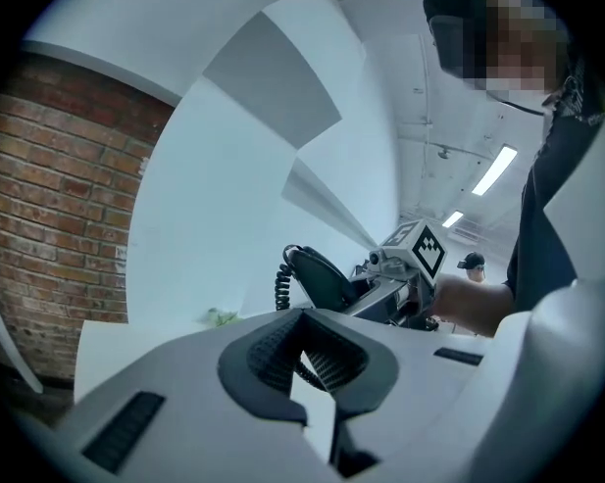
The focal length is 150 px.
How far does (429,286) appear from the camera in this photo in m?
0.152

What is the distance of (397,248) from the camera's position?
181 millimetres

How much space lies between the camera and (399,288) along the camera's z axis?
0.153 metres

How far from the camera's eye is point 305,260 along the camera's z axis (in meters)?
0.168

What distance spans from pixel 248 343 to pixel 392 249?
0.672ft

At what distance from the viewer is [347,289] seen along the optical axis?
0.167 metres

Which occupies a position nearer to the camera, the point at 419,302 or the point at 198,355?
the point at 198,355

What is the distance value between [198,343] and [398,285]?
195 millimetres

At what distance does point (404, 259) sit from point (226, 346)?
0.209 m

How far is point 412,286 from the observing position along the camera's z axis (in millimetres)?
157

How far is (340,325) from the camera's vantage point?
0.247 feet

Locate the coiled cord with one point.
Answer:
(280,282)

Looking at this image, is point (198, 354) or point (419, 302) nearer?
point (198, 354)

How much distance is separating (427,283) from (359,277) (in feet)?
0.338

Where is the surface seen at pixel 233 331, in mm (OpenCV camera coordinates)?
(-38, 51, 71)

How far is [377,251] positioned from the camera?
0.715 feet

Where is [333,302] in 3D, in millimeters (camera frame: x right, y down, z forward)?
(37, 71, 164)
